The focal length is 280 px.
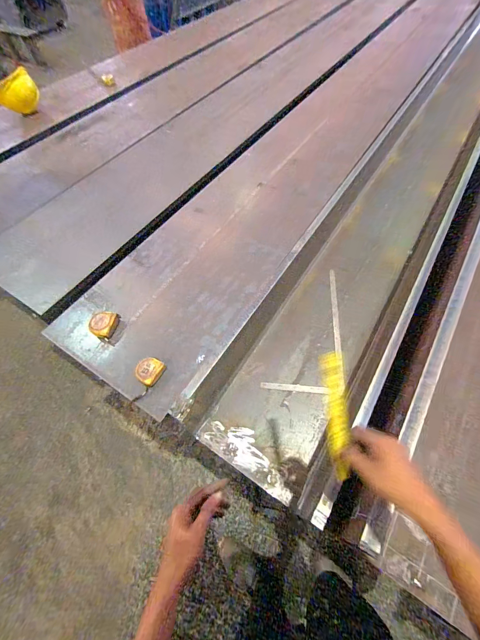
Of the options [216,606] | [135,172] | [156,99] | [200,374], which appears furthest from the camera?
[156,99]

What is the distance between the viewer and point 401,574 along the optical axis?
609 mm

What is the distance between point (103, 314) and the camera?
0.815 meters

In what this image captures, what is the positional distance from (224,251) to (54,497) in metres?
1.298

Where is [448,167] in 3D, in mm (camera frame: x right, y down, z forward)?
(978, -714, 1310)

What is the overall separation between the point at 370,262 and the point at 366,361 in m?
0.412

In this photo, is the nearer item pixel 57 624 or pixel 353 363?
pixel 353 363

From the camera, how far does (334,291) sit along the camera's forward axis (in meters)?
1.048

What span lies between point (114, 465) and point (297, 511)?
3.282ft

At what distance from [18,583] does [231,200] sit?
5.670 feet

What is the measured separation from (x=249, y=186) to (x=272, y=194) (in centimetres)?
10.4

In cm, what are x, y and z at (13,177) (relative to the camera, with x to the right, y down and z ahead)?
(-103.3, -65.0, 127.7)

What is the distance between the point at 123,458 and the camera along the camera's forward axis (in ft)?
4.404

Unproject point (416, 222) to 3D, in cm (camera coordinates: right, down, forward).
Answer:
(73.8, -40.6, 116.6)

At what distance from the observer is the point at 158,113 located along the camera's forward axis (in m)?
1.778

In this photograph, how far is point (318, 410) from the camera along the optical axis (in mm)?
831

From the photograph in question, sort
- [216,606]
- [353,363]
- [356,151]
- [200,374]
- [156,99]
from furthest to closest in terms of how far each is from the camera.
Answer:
[156,99] > [356,151] > [216,606] > [353,363] > [200,374]

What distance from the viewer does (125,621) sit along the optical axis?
3.359 ft

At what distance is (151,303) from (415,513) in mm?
774

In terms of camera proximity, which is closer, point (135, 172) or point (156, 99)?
point (135, 172)

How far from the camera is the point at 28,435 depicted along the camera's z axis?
1.347 meters

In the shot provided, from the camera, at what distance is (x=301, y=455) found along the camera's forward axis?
2.533ft

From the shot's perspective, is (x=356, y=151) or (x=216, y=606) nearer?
(x=216, y=606)
